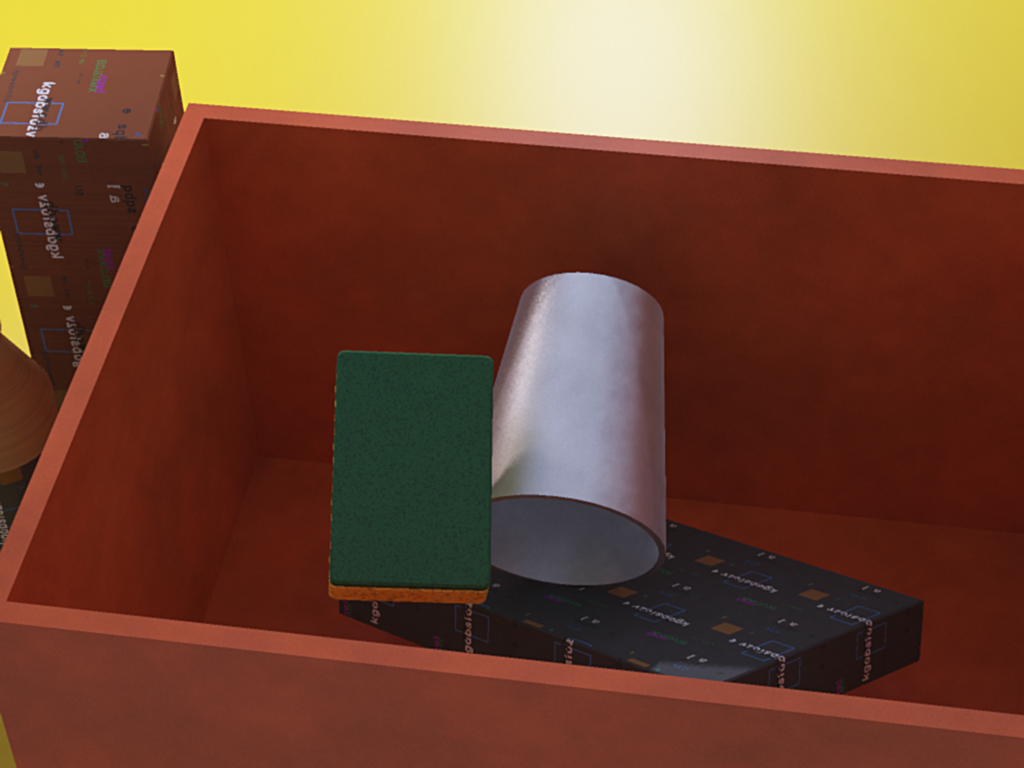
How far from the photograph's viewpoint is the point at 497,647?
1.065m

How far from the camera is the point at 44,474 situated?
38.55 inches

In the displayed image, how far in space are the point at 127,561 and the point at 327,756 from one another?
0.170 meters

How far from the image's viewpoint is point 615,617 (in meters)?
1.060

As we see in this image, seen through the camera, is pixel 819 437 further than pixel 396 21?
No

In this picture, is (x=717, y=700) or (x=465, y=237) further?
(x=465, y=237)

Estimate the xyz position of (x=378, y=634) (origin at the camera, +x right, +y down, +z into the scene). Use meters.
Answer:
(-0.062, 0.117, 1.197)

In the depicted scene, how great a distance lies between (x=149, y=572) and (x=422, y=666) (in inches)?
9.57

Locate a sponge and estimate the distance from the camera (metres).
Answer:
(412, 478), 1.001 metres

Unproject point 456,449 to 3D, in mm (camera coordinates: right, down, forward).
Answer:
(-22, 26, 1007)

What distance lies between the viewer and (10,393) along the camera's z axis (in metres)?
1.122

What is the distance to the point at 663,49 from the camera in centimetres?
150.7

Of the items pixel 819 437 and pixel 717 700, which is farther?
pixel 819 437

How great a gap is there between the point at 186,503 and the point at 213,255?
0.113 metres

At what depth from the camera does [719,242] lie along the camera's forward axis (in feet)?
3.699

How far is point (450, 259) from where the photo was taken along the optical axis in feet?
3.817

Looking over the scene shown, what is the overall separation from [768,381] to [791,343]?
0.027m

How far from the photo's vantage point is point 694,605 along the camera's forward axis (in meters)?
1.075
